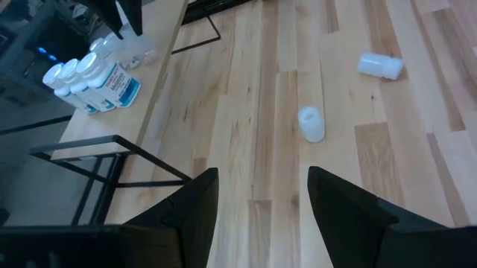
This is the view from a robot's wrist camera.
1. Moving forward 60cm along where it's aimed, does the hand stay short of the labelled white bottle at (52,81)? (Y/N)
N
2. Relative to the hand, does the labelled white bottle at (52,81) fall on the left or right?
left
